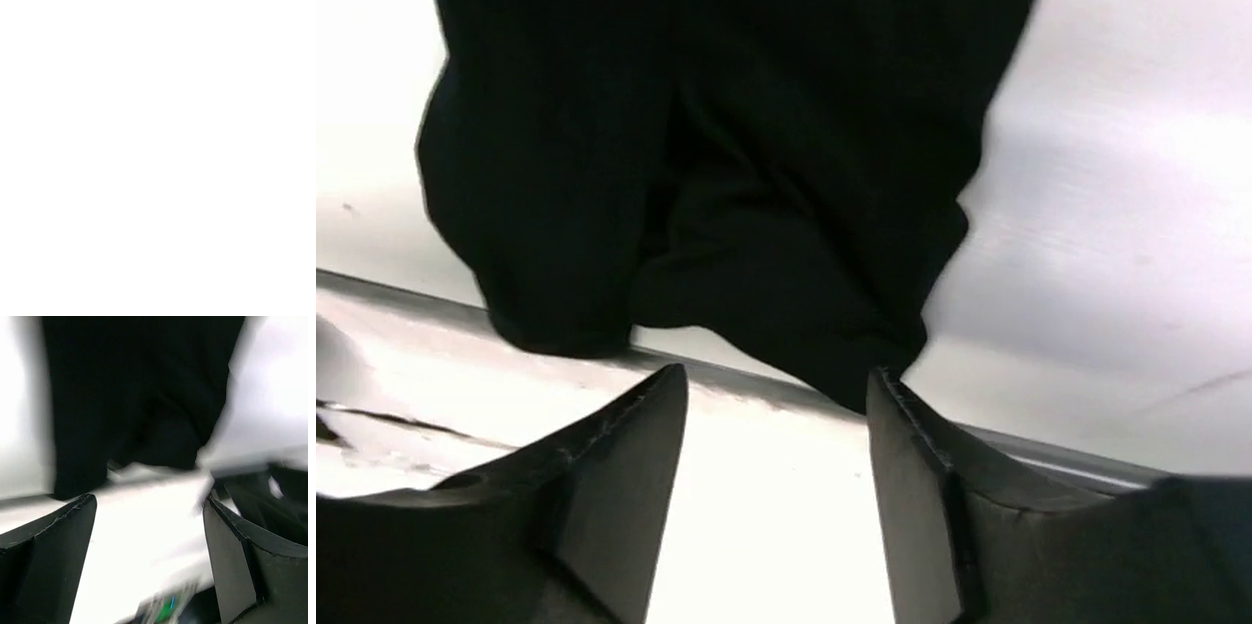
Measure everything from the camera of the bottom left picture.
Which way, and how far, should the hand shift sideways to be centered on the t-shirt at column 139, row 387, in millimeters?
left by 15
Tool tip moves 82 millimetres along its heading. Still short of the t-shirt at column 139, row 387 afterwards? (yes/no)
Yes
